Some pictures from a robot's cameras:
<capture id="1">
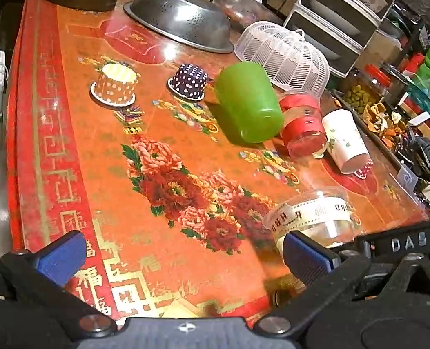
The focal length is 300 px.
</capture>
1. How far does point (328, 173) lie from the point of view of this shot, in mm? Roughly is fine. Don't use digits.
four hundred nineteen millimetres
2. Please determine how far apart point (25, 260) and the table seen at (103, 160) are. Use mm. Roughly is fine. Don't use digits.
one hundred sixty-one millimetres
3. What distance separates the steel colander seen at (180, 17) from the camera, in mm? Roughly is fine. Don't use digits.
five hundred fourteen millimetres
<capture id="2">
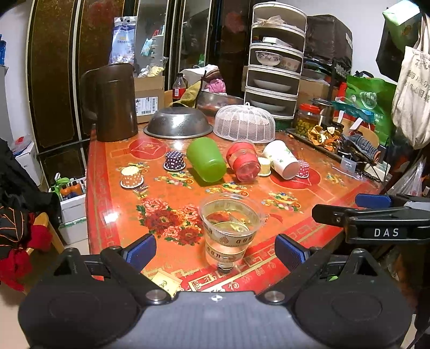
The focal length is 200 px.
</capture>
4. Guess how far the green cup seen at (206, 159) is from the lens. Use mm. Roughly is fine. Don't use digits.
three hundred seventy-nine millimetres
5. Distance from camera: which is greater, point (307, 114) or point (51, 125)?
point (51, 125)
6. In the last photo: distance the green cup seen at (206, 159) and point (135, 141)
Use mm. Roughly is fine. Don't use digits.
three hundred twenty-six millimetres
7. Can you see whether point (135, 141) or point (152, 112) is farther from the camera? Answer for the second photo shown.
point (152, 112)
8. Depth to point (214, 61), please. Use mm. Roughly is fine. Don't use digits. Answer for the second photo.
one thousand two hundred thirty-six millimetres
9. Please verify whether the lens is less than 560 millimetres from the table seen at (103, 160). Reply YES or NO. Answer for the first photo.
YES
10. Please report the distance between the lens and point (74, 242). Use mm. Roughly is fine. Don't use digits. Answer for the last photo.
one thousand forty-seven millimetres
